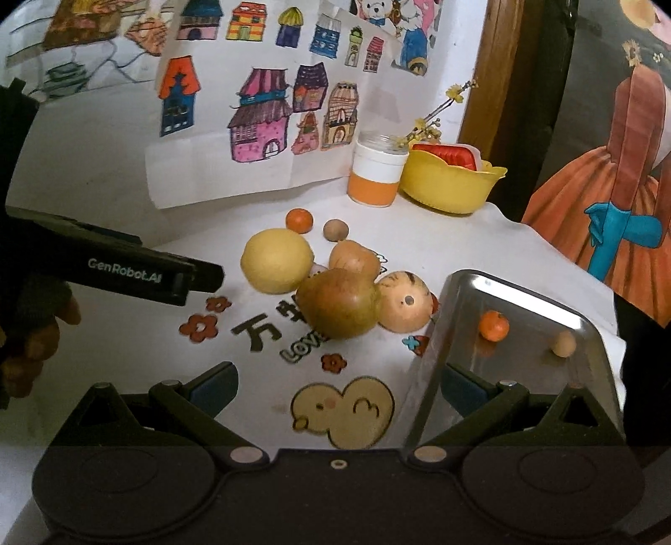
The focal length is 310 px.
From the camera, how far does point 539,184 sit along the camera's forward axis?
679mm

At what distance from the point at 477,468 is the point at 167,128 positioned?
1.084 ft

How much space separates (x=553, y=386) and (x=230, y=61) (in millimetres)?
436

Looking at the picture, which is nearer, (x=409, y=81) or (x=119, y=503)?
(x=119, y=503)

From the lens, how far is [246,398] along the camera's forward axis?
187 millimetres

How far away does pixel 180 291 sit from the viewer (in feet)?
0.428

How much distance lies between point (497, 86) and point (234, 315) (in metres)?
0.638

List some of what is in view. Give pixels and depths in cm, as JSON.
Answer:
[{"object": "yellow citrus", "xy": [276, 260], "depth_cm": 24.7}, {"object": "metal tray", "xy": [519, 294], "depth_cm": 32.2}, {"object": "pear", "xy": [339, 302], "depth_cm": 21.4}]

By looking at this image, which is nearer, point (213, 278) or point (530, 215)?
point (213, 278)

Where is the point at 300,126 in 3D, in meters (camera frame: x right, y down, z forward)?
(-0.047, -0.198, 0.345)

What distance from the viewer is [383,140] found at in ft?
1.438

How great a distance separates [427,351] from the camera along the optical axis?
0.763 ft

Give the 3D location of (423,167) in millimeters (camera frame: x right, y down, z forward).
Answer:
(133, -191, 453)

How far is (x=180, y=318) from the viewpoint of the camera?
0.745ft

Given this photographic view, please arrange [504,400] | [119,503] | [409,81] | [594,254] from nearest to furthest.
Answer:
[119,503]
[504,400]
[409,81]
[594,254]

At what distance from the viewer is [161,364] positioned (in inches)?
7.48

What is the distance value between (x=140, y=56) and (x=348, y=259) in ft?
0.900

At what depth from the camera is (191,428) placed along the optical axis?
2.44 inches
